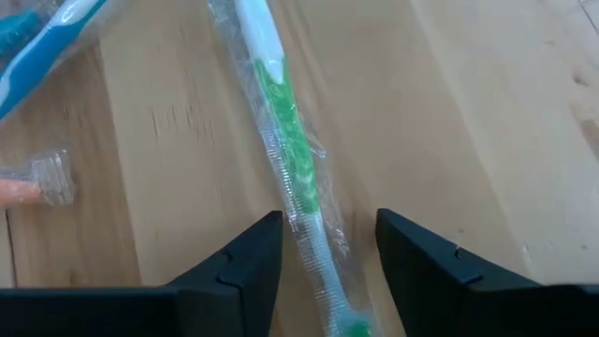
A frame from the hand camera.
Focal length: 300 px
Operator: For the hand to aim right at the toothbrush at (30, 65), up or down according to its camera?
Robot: up
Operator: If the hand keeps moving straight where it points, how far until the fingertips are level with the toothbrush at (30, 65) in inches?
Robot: roughly 0.8 inches
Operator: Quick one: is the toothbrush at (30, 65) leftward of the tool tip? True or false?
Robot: true
